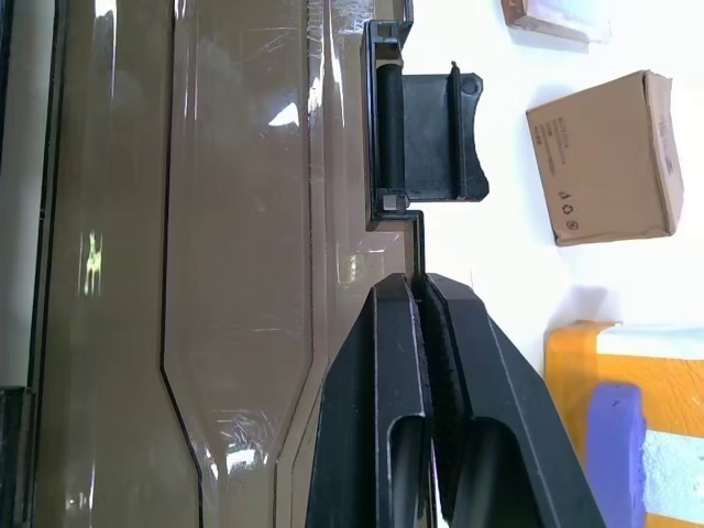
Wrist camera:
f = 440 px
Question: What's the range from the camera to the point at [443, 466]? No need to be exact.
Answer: 7 cm, roughly.

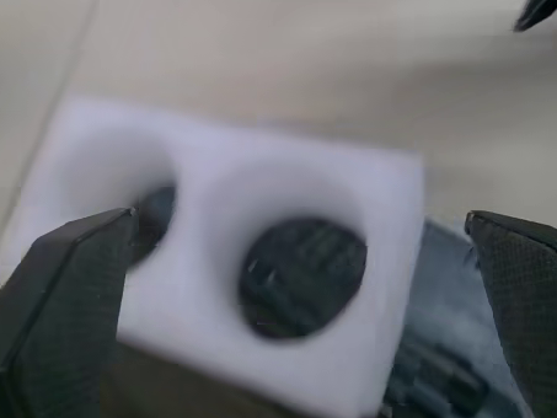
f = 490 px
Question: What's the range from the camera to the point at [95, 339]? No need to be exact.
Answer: 8 cm, roughly.

